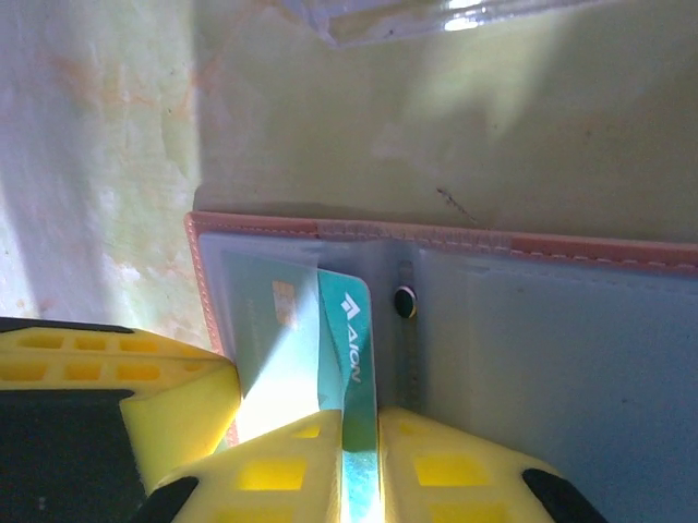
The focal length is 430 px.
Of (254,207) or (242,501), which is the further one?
(254,207)

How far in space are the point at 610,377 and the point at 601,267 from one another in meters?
0.018

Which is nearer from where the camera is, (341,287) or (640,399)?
(640,399)

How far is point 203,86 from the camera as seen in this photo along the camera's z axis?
11.1 centimetres

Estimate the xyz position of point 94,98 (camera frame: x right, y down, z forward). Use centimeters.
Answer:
(-9.4, -6.0, 15.3)

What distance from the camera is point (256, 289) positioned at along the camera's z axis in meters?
0.112

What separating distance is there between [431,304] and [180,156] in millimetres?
91

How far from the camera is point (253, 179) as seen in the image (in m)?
0.109

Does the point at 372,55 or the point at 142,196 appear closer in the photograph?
the point at 372,55

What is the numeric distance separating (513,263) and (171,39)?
10.7 centimetres

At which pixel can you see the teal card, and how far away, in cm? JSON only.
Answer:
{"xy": [347, 328], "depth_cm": 8.8}

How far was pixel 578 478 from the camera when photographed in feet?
0.244

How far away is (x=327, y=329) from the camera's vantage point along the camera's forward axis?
0.306ft

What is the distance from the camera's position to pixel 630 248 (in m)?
0.061

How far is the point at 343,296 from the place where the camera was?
0.286 feet

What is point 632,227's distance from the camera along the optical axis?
0.060 metres

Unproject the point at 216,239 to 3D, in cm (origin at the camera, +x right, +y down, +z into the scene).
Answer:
(-3.9, -0.7, 12.1)

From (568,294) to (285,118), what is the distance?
69 mm
